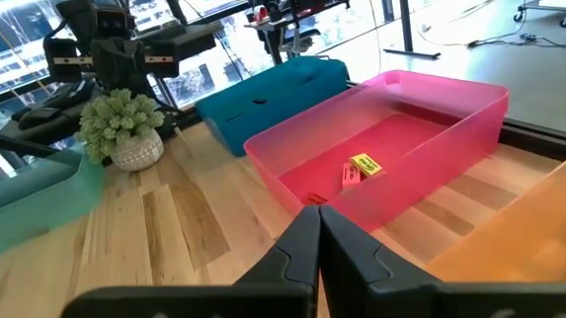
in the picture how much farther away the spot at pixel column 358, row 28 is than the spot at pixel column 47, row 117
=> The depth of the spot at pixel column 358, row 28 minus the depth of the spot at pixel column 47, row 117 comes out to 299.3 centimeters.
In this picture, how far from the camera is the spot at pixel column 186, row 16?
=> In camera coordinates, the spot at pixel column 186, row 16 has a depth of 125.2 centimeters.
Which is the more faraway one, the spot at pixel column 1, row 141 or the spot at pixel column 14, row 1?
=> Comparing the spot at pixel column 14, row 1 and the spot at pixel column 1, row 141, the more distant object is the spot at pixel column 14, row 1.
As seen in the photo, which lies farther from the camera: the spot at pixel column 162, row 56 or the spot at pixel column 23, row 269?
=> Between the spot at pixel column 162, row 56 and the spot at pixel column 23, row 269, the object deeper in the scene is the spot at pixel column 162, row 56.
